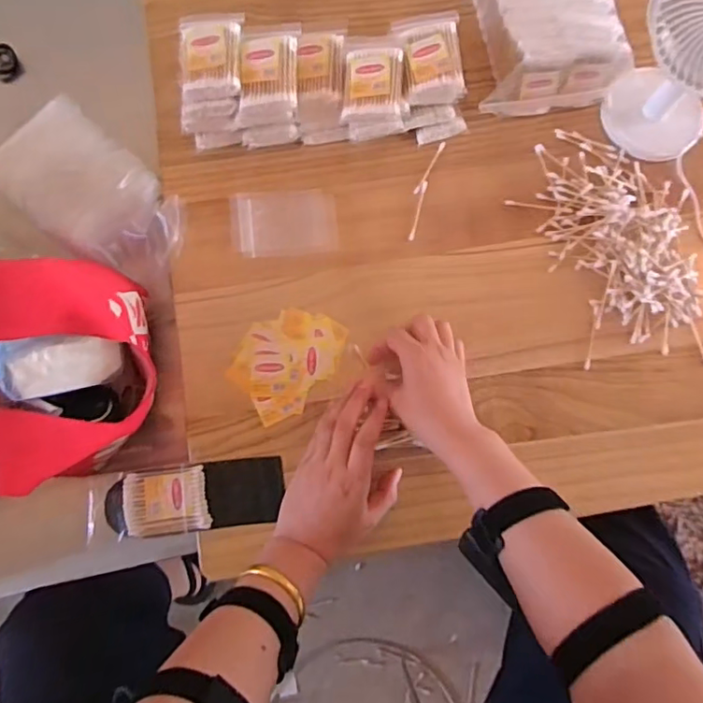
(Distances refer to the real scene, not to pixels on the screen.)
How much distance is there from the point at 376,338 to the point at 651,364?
291 millimetres

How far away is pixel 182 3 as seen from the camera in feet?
2.158

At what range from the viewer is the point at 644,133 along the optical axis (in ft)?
2.137

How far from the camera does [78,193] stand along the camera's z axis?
0.587 metres

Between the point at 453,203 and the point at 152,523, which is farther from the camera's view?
the point at 453,203

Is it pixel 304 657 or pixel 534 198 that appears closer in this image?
pixel 534 198

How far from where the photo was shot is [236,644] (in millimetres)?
402

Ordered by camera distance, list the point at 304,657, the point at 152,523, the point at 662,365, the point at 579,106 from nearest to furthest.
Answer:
the point at 152,523, the point at 662,365, the point at 579,106, the point at 304,657

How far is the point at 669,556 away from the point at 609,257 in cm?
30.2

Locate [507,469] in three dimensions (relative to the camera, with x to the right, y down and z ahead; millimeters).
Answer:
(127, 97, 462)

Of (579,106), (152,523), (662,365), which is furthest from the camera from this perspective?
(579,106)

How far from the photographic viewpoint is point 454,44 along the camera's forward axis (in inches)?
22.71

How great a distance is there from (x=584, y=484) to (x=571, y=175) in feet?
1.111

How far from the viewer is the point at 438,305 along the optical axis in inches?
24.16

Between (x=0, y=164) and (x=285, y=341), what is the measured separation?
13.45 inches

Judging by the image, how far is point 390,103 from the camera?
0.563 metres

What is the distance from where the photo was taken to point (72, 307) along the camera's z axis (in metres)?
0.435

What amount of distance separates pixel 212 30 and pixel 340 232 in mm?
232

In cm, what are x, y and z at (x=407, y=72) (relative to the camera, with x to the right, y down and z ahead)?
(5.6, -28.3, 57.3)

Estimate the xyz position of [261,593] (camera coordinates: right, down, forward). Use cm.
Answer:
(-7.1, 19.1, 44.8)

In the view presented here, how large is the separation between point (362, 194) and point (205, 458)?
32.7cm

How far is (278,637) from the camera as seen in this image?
0.423m
